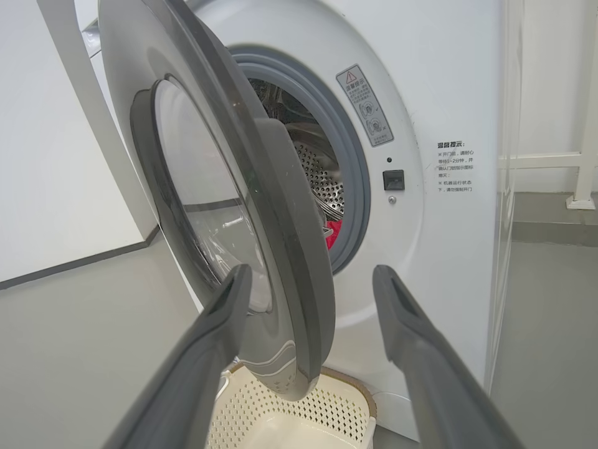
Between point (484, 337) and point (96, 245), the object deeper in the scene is point (96, 245).
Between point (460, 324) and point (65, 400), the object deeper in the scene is point (65, 400).
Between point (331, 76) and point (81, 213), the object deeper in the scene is point (81, 213).
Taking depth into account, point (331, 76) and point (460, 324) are 29.3 cm apart.
